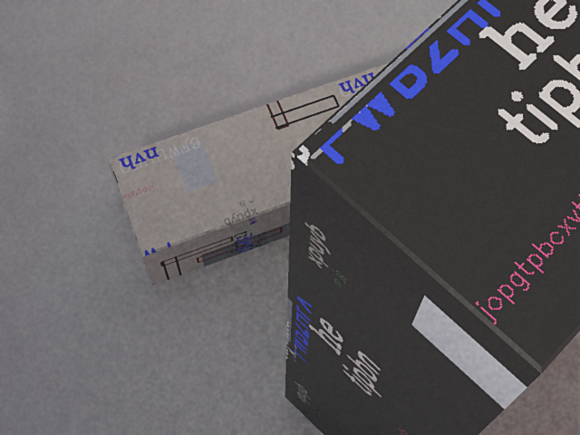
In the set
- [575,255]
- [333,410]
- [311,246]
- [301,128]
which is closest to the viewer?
[575,255]

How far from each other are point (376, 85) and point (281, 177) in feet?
0.674

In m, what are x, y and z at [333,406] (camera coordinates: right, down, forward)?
(0.015, 0.066, 0.350)

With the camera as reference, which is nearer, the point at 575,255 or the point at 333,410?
the point at 575,255

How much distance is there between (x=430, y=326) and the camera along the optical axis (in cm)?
21.1

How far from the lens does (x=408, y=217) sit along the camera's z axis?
193mm

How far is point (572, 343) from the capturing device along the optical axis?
16.59 inches

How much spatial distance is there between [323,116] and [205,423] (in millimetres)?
136

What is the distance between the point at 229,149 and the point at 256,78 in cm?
6.8

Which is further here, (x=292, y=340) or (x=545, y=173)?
(x=292, y=340)

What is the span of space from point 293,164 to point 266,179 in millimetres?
204

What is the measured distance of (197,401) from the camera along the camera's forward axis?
1.347 ft

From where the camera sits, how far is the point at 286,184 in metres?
0.407

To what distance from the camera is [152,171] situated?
0.409 metres

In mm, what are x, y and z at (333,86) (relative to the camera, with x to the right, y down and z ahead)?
(18, -56, 425)

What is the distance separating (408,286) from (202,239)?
0.208 m

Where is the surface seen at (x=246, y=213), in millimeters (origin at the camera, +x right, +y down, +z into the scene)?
(-18, -2, 402)

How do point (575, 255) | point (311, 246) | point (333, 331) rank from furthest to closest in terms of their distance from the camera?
1. point (333, 331)
2. point (311, 246)
3. point (575, 255)

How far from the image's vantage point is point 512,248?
19.1 cm

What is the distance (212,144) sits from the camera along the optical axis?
0.414 meters

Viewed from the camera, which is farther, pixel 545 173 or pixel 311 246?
pixel 311 246

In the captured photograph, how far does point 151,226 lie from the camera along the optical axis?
0.400m

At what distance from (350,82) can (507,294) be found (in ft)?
0.817
